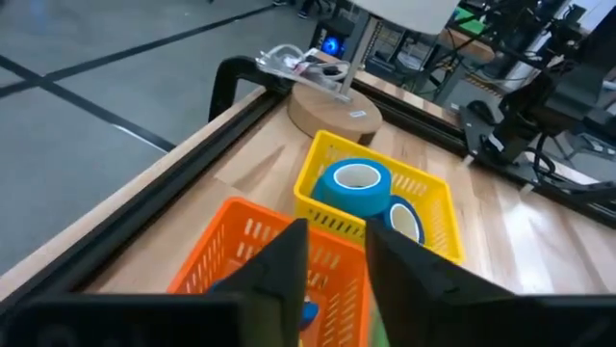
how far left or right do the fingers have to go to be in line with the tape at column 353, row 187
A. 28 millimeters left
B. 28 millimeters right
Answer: B. 28 millimeters right
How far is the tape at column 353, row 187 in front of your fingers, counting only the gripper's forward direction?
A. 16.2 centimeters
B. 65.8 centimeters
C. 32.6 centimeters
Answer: A. 16.2 centimeters
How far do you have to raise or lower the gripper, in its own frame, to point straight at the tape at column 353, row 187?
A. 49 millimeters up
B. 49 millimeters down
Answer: B. 49 millimeters down
